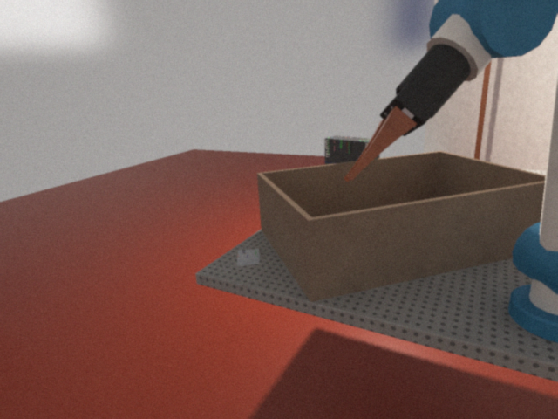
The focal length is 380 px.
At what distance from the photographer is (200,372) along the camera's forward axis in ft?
5.251

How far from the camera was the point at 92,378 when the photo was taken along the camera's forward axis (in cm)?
160.0

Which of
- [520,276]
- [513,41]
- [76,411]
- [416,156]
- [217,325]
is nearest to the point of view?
[513,41]

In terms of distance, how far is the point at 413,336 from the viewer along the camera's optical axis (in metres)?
0.642

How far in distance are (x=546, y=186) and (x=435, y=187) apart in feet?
2.139

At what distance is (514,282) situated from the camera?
75.7cm

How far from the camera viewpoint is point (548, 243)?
0.580 metres

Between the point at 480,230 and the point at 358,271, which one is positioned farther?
the point at 480,230

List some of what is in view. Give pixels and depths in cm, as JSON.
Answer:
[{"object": "card", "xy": [248, 257], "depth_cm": 92.9}]

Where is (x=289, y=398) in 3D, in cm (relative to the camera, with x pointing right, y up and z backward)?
(3.9, -72.7, -144.4)

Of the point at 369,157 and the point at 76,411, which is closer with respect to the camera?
the point at 369,157

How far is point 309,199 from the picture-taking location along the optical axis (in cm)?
109.5

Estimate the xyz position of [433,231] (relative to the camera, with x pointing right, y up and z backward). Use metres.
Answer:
(0.315, -0.045, -0.764)

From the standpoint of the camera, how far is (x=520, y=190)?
79.8 centimetres

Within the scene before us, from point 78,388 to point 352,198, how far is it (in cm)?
137.2

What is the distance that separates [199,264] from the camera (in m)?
2.545

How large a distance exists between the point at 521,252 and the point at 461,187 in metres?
0.520

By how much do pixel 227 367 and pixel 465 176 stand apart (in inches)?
47.55
